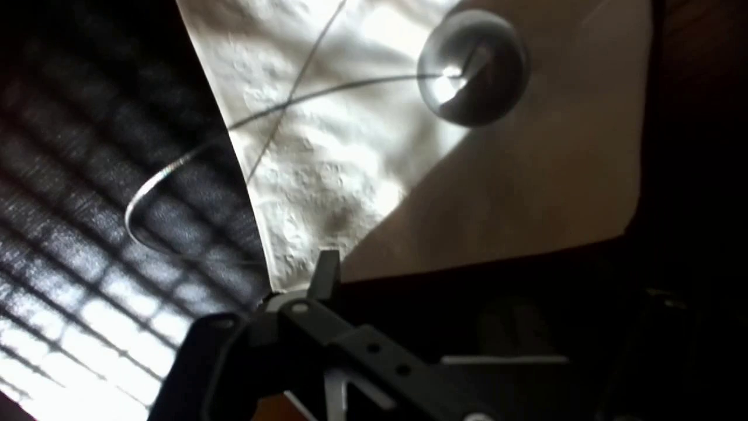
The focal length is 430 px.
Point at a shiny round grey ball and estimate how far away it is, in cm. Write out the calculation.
Position in the image: (474, 63)
Edge pixels: (424, 44), (522, 93)
Size in pixels = sqrt((522 - 424)^2 + (93 - 44)^2) = 110 px
Physical size ≈ 4.2 cm
Distance = focal length * physical size / size in pixels = 430 * 4.2 / 110 = 16.4 cm
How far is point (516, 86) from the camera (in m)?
0.166
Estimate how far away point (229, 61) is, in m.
0.167
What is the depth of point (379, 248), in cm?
19.8
